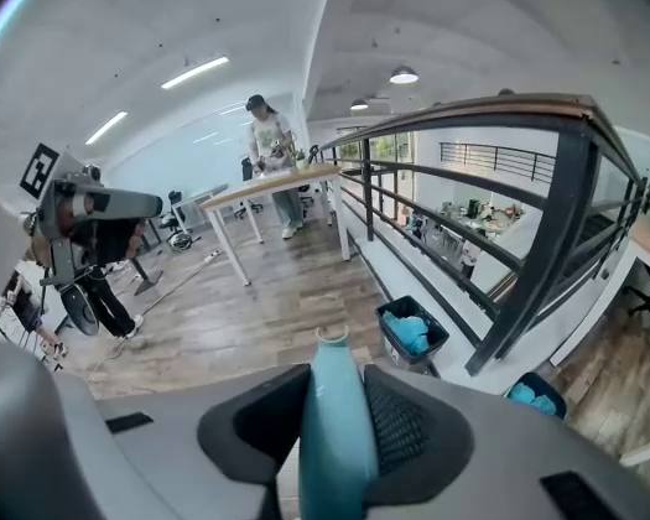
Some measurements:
**Question:** From where this photo was taken, how far away is the surface at [507, 274]? No need to be exact. Reply in plain English.
**Answer:** The surface at [507, 274] lies at roughly 2.5 meters from the camera.

**Question:** At which pixel can you see a person, and how far away, in m?
**Answer:** [270, 133], 1.8 meters

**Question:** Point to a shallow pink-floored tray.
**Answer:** There isn't a shallow pink-floored tray in this view.

